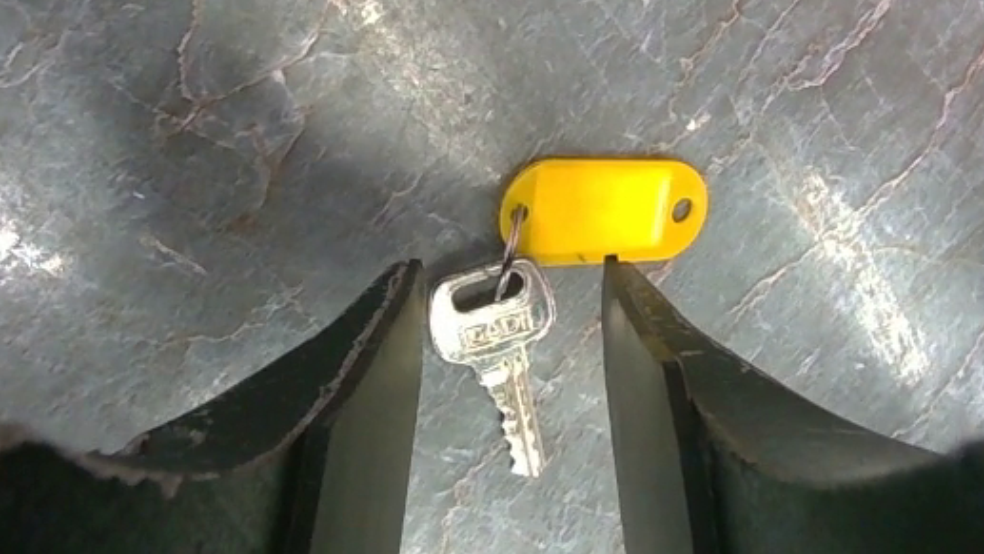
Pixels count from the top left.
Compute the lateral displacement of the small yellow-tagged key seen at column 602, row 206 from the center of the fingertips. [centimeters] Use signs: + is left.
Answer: -1.8
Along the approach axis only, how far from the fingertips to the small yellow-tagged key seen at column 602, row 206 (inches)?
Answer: 0.9
